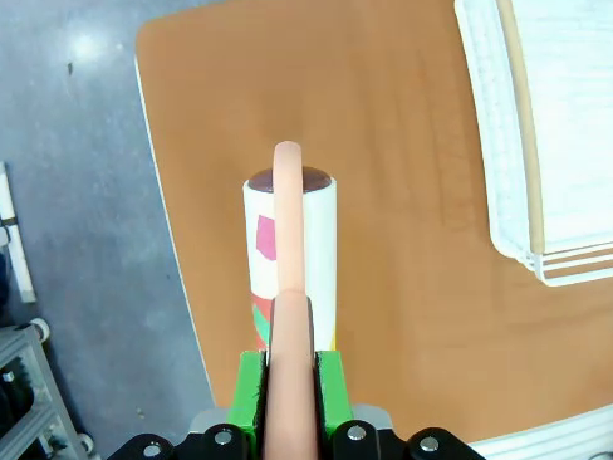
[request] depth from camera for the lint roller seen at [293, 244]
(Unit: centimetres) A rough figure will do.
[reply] 16 centimetres
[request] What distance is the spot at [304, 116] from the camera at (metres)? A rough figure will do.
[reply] 0.48 metres
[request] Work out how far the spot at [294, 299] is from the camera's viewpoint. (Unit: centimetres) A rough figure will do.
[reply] 15 centimetres
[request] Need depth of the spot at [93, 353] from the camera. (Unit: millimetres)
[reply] 1422 millimetres
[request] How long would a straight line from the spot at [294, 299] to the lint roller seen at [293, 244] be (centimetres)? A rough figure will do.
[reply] 2 centimetres
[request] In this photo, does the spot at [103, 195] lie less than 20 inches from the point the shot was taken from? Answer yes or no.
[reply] no
